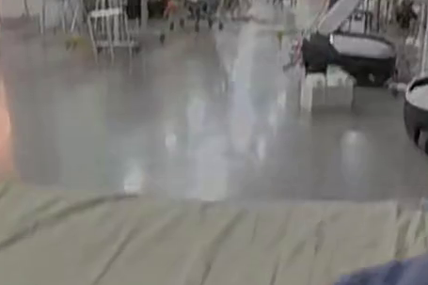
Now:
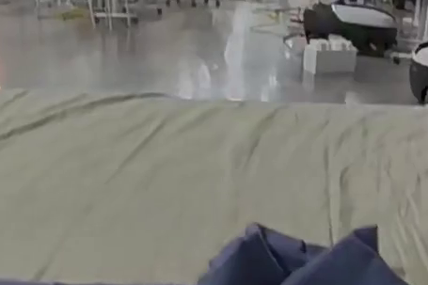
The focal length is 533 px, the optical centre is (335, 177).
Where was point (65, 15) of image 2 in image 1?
[69, 42]
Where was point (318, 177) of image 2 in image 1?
out of view
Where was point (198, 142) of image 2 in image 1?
[155, 266]
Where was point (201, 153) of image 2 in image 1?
[156, 282]
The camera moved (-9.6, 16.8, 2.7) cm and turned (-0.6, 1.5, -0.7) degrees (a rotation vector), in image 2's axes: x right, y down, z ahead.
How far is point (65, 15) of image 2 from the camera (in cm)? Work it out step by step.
Same point in image 1: (69, 42)
Lens distortion: too large to triangulate
Depth by eye ≈ 529.4 cm
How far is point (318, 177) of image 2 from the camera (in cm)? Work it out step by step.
Same point in image 1: out of view, so can't triangulate
Depth by eye ≈ 64.6 cm
